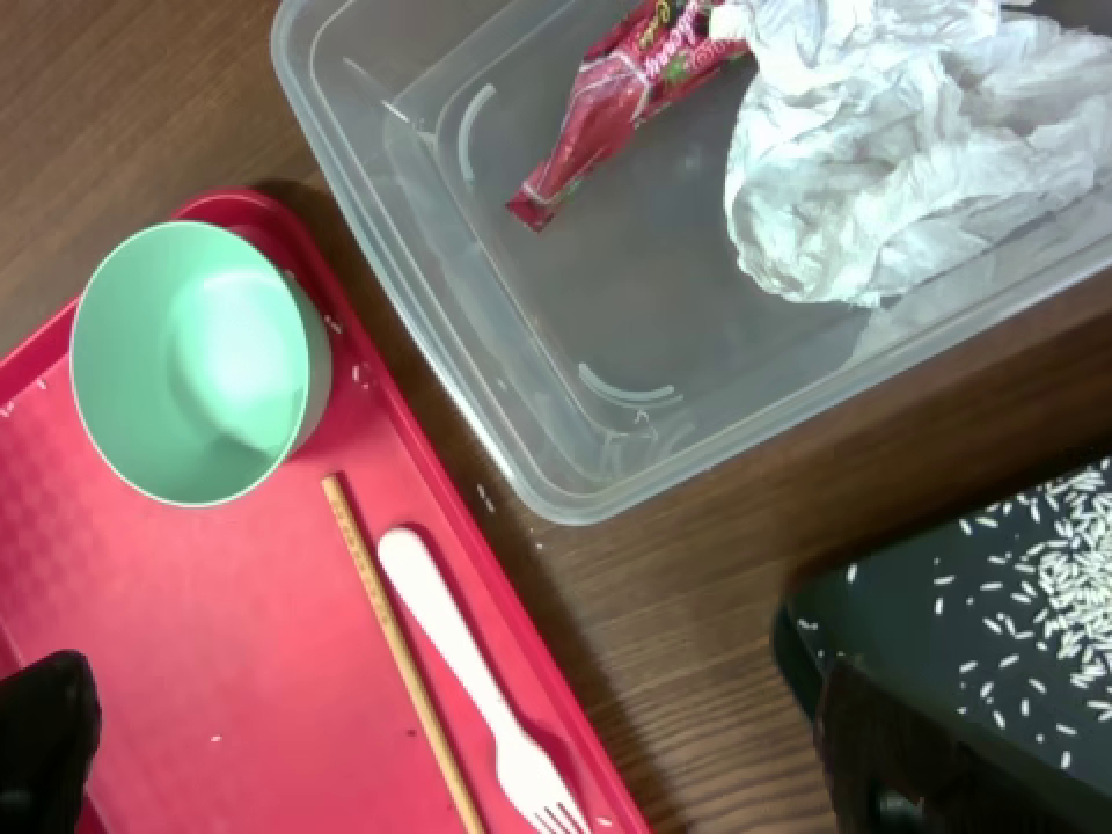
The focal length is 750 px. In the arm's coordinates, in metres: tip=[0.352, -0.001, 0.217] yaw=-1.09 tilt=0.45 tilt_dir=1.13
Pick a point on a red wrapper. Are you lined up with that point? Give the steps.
Red wrapper: pixel (661, 54)
Going straight down, the gripper lands at: (582, 506)
Error right in the image ≈ 0.017 m
Error up in the image ≈ 0.154 m
Image right, in the arm's axes = (cos(yaw), sin(yaw)) = (cos(-1.09), sin(-1.09)) = (0.462, -0.887)
Image up, in the arm's axes = (-sin(yaw), cos(yaw)) = (0.887, 0.462)
Move = error right * image right + error up * image up = 0.017 * (0.462, -0.887) + 0.154 * (0.887, 0.462) = (0.144, 0.056) m
Target = tip + move = (0.352, -0.001) + (0.144, 0.056) = (0.496, 0.055) m
Length of the move = sqrt(0.144^2 + 0.056^2) = 0.155 m
Lined up (within 0.02 m)? 0.155 >= 0.02, so no
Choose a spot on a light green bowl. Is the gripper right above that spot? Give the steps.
Light green bowl: pixel (198, 327)
Going straight down, the gripper lands at: (582, 506)
Error right in the image ≈ -0.195 m
Error up in the image ≈ 0.058 m
Image right, in the arm's axes = (cos(yaw), sin(yaw)) = (cos(-1.09), sin(-1.09)) = (0.462, -0.887)
Image up, in the arm's axes = (-sin(yaw), cos(yaw)) = (0.887, 0.462)
Move = error right * image right + error up * image up = -0.195 * (0.462, -0.887) + 0.058 * (0.887, 0.462) = (-0.039, 0.200) m
Target = tip + move = (0.352, -0.001) + (-0.039, 0.200) = (0.313, 0.199) m
Length of the move = sqrt((-0.039)^2 + 0.200^2) = 0.204 m
Lined up (within 0.02 m)? 0.204 >= 0.02, so no
